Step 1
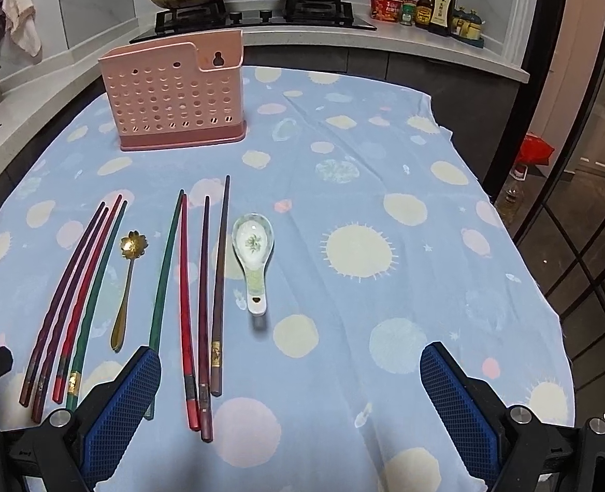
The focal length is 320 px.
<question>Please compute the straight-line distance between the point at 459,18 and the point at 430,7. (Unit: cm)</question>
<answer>12.2 centimetres</answer>
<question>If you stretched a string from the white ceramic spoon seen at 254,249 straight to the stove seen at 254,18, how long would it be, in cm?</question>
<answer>93.3 centimetres</answer>
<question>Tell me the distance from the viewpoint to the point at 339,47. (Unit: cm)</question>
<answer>76.1 centimetres</answer>
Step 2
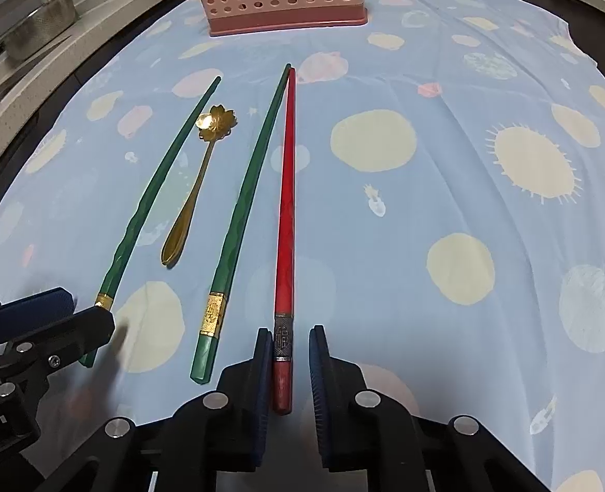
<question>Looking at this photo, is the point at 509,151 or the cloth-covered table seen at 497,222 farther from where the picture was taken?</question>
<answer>The point at 509,151</answer>
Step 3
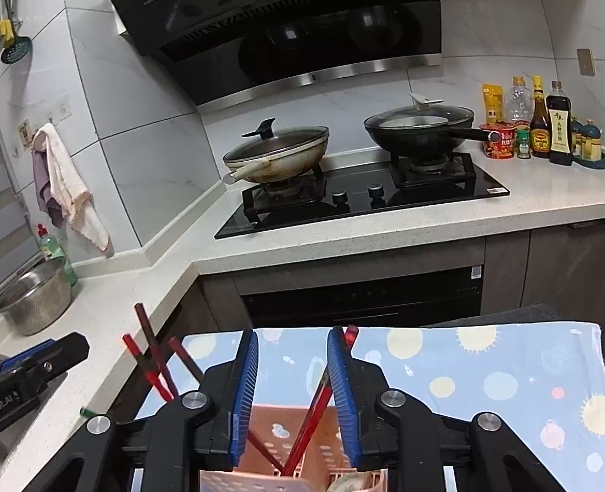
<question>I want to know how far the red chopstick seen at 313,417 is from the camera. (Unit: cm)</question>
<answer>20.4 centimetres</answer>
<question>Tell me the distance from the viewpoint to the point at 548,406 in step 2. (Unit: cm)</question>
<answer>9.1 centimetres</answer>
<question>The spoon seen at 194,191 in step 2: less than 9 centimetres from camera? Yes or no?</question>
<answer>No</answer>
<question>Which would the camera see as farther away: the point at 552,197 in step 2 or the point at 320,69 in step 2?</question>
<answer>The point at 320,69 in step 2</answer>
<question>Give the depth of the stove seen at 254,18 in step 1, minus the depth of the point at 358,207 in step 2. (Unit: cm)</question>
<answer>68.4 centimetres</answer>
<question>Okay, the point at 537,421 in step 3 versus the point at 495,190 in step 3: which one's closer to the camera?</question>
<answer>The point at 537,421 in step 3</answer>
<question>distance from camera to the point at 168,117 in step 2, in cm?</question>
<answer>22.6 centimetres</answer>
